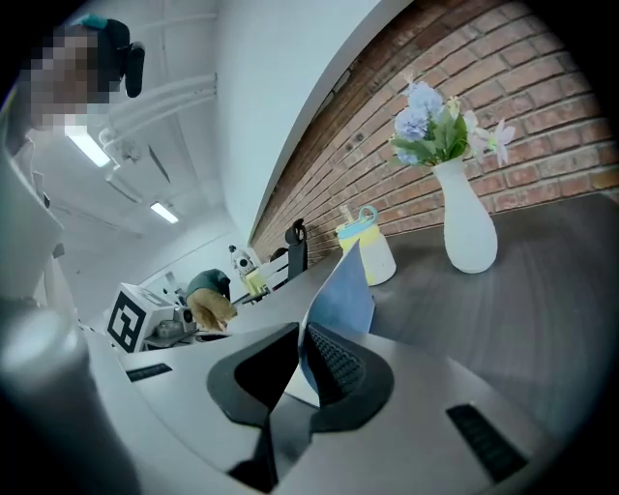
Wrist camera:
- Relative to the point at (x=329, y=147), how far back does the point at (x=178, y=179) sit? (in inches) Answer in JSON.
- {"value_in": 61}
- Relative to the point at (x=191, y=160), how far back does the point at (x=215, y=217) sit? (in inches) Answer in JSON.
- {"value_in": 76}
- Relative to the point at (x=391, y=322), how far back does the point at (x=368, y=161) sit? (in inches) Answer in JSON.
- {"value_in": 12}
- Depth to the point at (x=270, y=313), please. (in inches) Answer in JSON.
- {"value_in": 21}
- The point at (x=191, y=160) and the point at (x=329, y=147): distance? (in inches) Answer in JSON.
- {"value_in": 112}
